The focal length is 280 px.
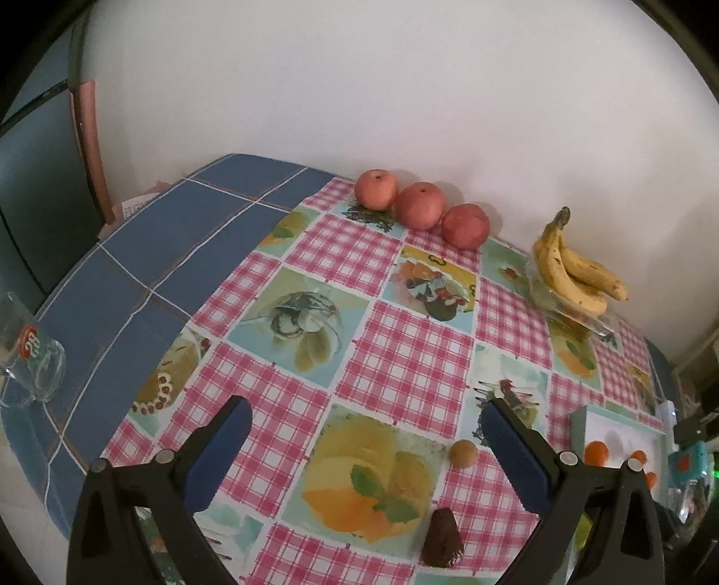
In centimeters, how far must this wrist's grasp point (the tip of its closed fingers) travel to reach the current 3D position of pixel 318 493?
12.6

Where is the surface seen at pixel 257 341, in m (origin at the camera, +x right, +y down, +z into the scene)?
(-0.104, 0.025, 0.256)

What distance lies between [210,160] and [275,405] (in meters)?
0.650

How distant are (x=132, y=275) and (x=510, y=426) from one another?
1.353 feet

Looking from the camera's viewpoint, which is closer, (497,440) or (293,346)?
(497,440)

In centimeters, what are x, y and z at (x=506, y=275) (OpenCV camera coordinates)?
(22.8, -6.5, 39.8)

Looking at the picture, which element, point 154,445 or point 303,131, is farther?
point 303,131

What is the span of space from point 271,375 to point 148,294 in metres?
0.192

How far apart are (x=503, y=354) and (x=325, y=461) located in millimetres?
231

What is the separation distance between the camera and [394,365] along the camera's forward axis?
10.61 inches

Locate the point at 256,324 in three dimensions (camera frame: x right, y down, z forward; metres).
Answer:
(-0.110, 0.008, 0.266)

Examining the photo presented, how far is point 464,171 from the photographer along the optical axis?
1.326 feet

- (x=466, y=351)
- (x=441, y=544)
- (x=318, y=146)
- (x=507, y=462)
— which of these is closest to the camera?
(x=507, y=462)

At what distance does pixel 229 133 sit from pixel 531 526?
845mm

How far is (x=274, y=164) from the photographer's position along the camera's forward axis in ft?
1.584

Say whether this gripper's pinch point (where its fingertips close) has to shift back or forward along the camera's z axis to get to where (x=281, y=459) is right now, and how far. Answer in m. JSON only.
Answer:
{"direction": "forward", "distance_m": 0.067}

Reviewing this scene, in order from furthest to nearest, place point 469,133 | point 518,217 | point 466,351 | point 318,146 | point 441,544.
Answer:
1. point 318,146
2. point 518,217
3. point 469,133
4. point 466,351
5. point 441,544

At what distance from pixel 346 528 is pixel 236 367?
17.1 centimetres

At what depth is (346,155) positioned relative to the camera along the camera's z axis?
1.493 feet

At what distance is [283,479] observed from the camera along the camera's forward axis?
18.7 centimetres

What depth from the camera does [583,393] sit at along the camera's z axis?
0.915 feet

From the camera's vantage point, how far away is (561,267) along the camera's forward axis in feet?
1.005

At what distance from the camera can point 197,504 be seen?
0.054 m

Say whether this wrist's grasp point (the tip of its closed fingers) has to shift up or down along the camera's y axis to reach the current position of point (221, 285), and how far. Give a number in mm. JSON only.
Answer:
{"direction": "up", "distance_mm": 70}

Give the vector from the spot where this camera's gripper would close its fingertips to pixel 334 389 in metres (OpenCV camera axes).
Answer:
(-0.027, 0.031, 0.111)

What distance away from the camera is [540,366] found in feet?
0.967

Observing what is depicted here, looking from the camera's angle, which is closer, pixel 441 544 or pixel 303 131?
pixel 441 544
